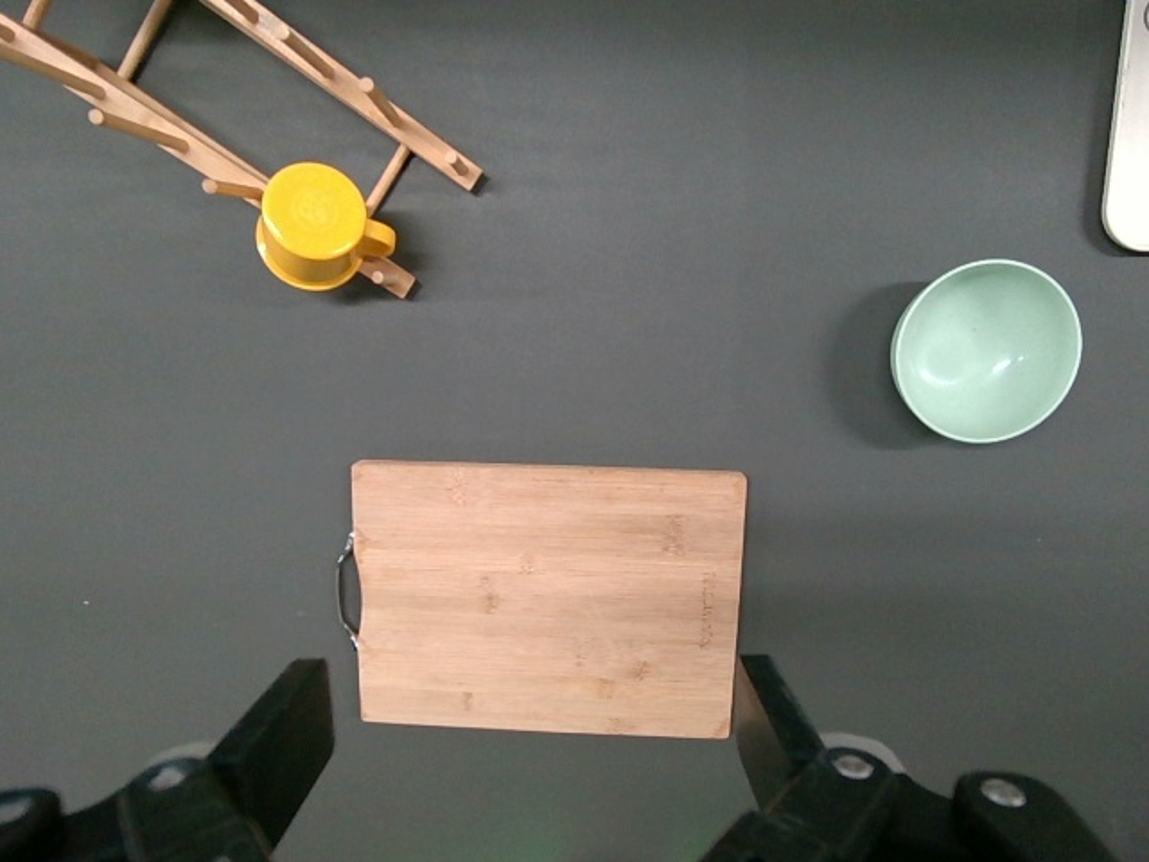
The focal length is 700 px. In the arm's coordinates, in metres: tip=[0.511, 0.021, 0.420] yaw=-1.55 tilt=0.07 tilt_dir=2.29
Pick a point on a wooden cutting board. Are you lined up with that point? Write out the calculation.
Wooden cutting board: pixel (541, 597)
Spot straight below the gripper: (597, 443)
Offset right in the picture ≈ -0.050 m
Offset up in the picture ≈ -0.131 m
Picture right, in the arm's axes = (cos(yaw), sin(yaw)) = (cos(-1.55), sin(-1.55)) = (0.021, -1.000)
Picture up, in the arm's axes = (-sin(yaw), cos(yaw)) = (1.000, 0.021)
Move = offset right · picture right + offset up · picture up = -0.050 · (0.021, -1.000) + (-0.131) · (1.000, 0.021) = (-0.132, 0.047) m
New position = tip + move = (0.511, 0.021) + (-0.132, 0.047) = (0.379, 0.068) m
Length of the move = √((-0.132)² + 0.047²) = 0.140 m
Lined up (within 0.02 m)? 0.140 ≥ 0.02, so no
